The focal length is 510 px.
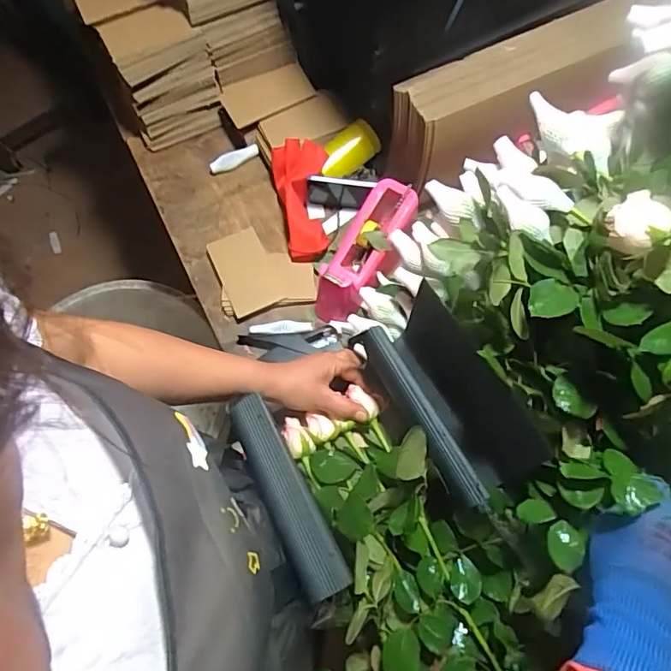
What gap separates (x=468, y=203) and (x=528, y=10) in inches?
12.56

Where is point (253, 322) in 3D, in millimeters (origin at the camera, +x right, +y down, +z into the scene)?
(-124, -20, 780)

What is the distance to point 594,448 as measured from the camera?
48.7 centimetres

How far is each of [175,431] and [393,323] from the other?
0.379 m

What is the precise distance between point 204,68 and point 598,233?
70.0cm

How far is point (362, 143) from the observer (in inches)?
32.29

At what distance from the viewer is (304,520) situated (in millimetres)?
509

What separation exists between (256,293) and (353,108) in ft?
1.115

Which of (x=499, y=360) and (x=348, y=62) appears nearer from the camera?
(x=499, y=360)

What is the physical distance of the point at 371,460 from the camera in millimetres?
620

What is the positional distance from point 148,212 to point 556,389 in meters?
1.082

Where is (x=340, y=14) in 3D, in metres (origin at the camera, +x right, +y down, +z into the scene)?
(0.006, -0.444, 0.710)

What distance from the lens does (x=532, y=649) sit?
0.568 m

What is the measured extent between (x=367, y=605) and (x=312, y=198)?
2.020 ft

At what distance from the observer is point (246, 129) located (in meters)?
0.885

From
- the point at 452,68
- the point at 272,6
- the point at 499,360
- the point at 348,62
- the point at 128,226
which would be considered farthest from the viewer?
the point at 128,226

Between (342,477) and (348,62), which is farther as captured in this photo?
(348,62)

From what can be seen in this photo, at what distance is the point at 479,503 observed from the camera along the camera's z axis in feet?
1.649

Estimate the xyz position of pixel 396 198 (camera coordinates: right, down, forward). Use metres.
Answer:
(0.088, -0.197, 0.741)

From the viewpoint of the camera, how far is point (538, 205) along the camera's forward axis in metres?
0.528

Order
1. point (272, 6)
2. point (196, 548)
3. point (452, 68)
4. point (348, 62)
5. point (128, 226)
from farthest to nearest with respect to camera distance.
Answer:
point (128, 226), point (272, 6), point (348, 62), point (452, 68), point (196, 548)

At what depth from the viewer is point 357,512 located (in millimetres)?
528

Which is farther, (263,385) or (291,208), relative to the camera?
(291,208)
